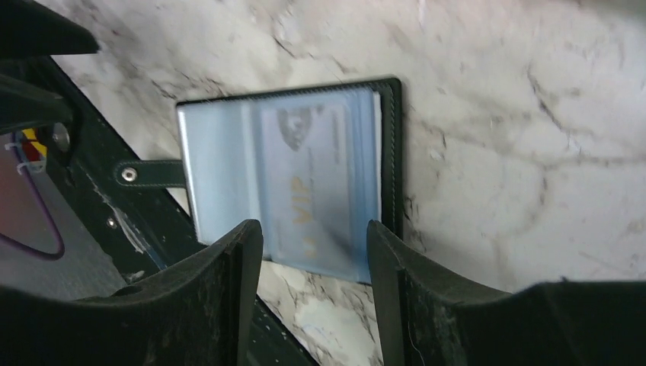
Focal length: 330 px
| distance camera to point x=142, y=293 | 6.9 cm |
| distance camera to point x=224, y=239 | 11.7 cm |
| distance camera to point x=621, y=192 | 11.6 cm |
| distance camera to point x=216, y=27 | 20.0 cm |
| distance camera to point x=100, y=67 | 27.7 cm |
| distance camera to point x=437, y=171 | 14.8 cm |
